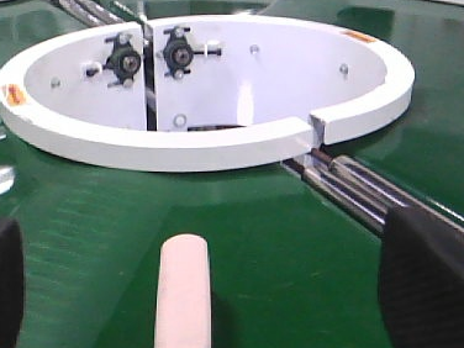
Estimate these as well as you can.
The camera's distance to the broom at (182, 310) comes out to 42.2 centimetres.
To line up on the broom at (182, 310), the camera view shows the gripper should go down.
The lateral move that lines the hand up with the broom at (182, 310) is 0.7 centimetres left.
